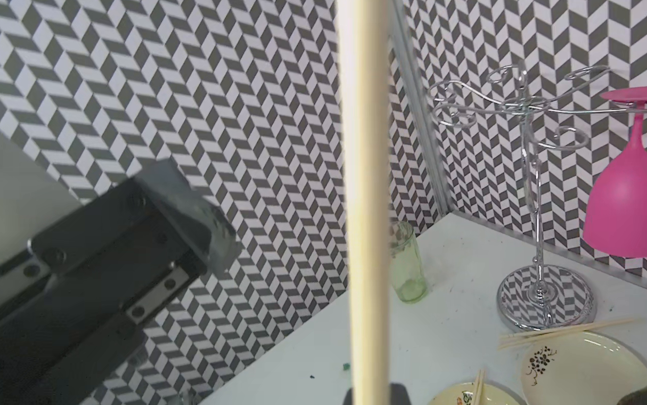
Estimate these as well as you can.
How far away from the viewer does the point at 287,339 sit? The z-distance from the camera to the point at 287,339 is 0.72 meters.
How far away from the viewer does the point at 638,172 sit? The z-distance from the camera to the point at 638,172 is 0.35 meters.
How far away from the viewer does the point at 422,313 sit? The z-distance from the camera to the point at 422,313 is 0.63 meters.
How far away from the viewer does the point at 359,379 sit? The z-distance from the camera to the point at 359,379 is 0.06 meters.
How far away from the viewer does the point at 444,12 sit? The z-distance from the camera to the point at 444,12 is 0.60 meters.
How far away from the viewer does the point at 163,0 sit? The z-distance from the camera to the point at 163,0 is 0.56 meters.
